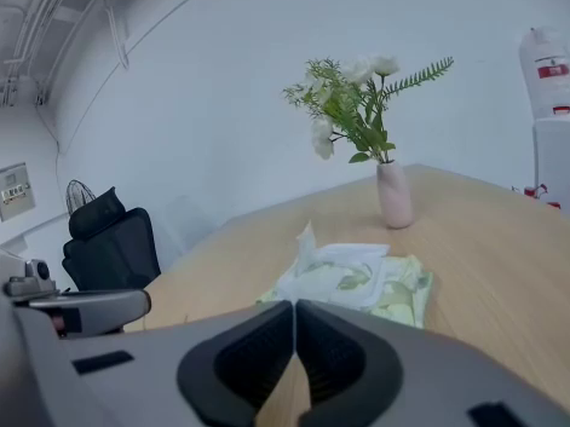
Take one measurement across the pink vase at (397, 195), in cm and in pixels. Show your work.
Actual size ≈ 5.9 cm
Endpoints: (378, 198), (411, 193)
Size in the image = √((411 - 378)² + (198 - 193)²) = 33 px
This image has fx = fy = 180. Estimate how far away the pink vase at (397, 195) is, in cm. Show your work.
Depth = focal length · actual size / size in the image = 180 · 5.9 / 33 = 32.2 cm
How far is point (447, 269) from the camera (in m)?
0.190
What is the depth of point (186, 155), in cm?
89.7
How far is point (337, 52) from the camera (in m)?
0.638
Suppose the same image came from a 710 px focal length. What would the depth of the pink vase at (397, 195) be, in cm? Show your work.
Depth = focal length · actual size / size in the image = 710 · 5.9 / 33 = 126.9 cm
